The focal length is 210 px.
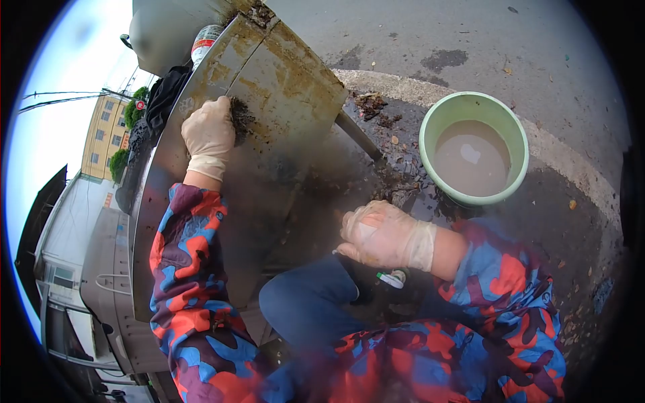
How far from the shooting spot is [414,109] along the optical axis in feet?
2.71

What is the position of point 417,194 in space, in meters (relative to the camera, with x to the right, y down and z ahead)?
(0.379, -0.021, 0.758)

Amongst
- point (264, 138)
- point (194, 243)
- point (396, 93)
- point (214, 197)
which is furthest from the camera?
point (396, 93)

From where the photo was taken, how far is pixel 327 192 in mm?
1014

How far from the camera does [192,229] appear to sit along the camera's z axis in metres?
0.24

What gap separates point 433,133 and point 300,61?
1.363ft

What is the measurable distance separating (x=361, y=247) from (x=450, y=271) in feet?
0.38

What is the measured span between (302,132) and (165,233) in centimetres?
37.8

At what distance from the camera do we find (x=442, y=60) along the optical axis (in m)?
0.74

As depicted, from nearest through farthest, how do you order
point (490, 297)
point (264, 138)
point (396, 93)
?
point (490, 297) → point (264, 138) → point (396, 93)

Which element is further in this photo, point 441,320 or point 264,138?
point 264,138

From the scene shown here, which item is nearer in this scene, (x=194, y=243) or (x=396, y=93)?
(x=194, y=243)

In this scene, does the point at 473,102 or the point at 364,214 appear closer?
the point at 364,214

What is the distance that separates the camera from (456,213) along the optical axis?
2.149ft

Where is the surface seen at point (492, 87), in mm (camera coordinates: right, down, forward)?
(785, -520, 584)

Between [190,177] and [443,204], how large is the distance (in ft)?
2.60

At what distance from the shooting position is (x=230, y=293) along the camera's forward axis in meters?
0.49

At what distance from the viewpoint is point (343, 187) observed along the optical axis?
975 mm

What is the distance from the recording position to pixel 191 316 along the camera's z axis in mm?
177

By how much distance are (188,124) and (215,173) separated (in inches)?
3.61

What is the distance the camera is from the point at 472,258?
0.602 ft

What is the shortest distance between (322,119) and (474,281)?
49.0 cm

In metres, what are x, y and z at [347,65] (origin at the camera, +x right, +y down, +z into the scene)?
(0.165, -0.889, 1.133)
